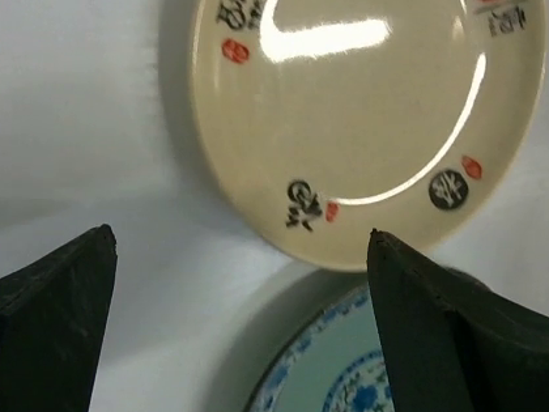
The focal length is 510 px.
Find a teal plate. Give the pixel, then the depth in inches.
(336, 407), 9.1in
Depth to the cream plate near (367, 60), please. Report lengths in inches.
Around 7.5in
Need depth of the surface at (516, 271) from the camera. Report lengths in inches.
Around 10.4in
